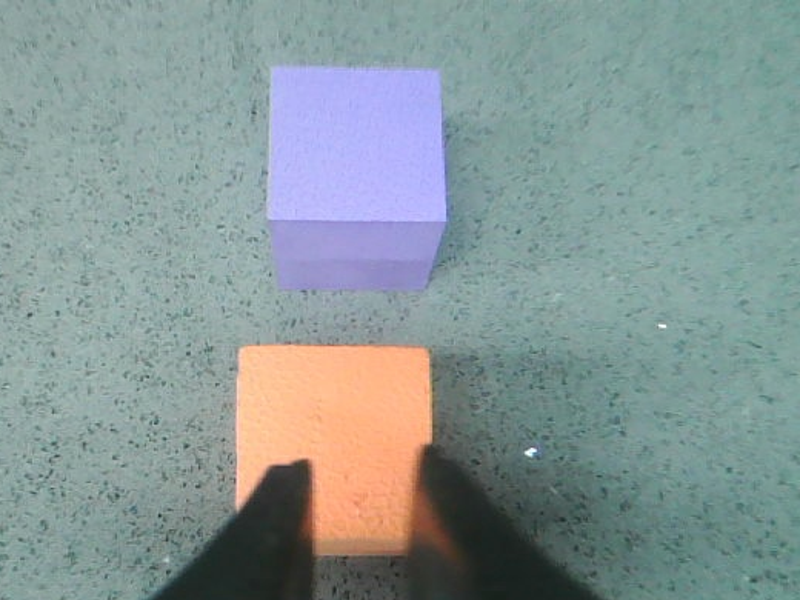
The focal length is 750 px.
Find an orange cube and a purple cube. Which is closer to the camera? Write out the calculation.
Orange cube: pixel (346, 408), depth ≈ 22.9 cm
Purple cube: pixel (356, 199), depth ≈ 25.3 cm
Depths: 22.9 < 25.3
Closer to the camera: orange cube
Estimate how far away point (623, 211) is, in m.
0.325
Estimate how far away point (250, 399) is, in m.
0.230
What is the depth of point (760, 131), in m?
0.340
